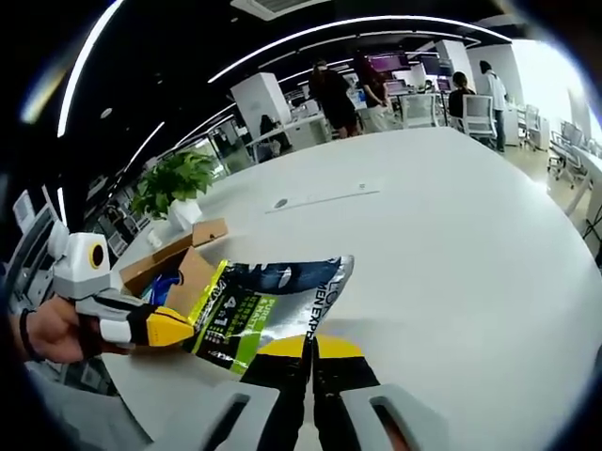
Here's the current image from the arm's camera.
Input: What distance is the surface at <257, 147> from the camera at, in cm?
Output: 395.7
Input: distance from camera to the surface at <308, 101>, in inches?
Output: 172.8
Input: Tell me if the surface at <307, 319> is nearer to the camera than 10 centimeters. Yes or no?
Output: No
